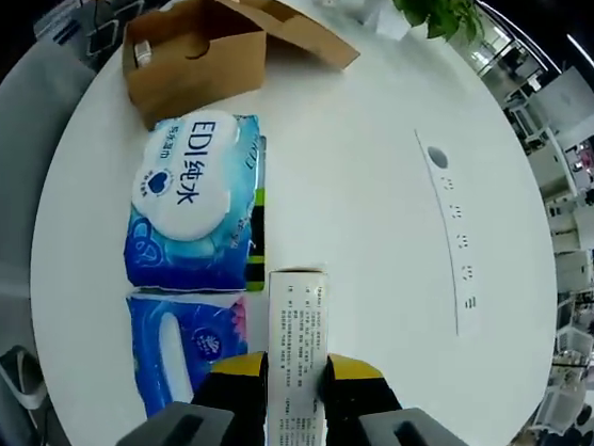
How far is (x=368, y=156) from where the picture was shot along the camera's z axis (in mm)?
253

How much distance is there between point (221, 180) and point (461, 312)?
304mm

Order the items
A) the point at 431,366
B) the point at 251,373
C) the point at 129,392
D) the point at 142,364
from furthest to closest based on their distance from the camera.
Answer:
the point at 431,366
the point at 129,392
the point at 142,364
the point at 251,373

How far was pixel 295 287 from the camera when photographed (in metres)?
0.096

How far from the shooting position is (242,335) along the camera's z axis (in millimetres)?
129

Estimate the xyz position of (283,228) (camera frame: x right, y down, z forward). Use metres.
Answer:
(-0.013, 0.005, 0.207)

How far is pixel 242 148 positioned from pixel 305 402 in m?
0.171

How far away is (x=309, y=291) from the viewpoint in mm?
96

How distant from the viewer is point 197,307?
12.2 cm

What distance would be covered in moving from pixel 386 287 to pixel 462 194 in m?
0.207

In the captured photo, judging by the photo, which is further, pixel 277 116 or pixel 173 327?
pixel 277 116

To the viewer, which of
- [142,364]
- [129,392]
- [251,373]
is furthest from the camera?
[129,392]

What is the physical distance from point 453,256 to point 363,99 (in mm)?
250

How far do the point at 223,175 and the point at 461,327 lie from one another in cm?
31.4

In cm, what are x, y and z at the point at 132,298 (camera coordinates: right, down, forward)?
(-11.3, 4.7, 11.8)

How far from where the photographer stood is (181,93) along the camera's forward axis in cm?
19.5

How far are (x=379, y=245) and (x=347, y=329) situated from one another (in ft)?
0.293

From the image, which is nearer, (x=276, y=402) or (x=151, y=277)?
(x=276, y=402)

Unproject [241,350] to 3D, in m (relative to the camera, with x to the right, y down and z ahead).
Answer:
(-0.036, 0.080, 0.123)

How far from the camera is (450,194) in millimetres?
267

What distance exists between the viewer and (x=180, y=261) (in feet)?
0.421

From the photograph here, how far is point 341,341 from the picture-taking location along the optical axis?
0.603 ft

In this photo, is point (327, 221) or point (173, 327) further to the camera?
point (327, 221)
